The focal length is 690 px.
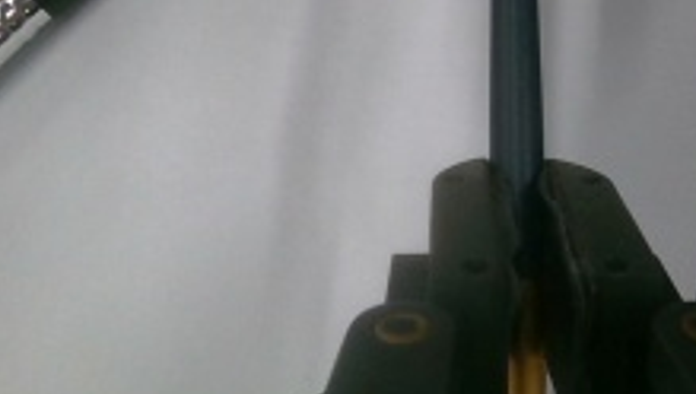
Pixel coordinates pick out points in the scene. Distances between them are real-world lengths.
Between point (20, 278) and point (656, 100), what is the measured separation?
15.5cm

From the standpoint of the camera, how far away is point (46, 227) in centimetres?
16.5

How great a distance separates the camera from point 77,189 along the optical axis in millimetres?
167

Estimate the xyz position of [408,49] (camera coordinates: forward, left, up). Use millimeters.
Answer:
(169, -15, 37)

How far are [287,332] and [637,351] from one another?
0.340ft

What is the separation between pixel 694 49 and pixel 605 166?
0.134 ft

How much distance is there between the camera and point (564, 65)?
0.167 m

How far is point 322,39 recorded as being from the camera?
0.170 meters

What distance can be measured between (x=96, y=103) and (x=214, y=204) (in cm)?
3.7

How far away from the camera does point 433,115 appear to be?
166mm

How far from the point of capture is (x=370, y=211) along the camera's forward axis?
0.534 ft

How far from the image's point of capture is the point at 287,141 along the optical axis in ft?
0.546

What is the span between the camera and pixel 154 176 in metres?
0.166

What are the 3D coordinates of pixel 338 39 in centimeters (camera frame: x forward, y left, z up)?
(17.0, 0.2, 3.9)

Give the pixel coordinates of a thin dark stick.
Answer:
(510, 33)
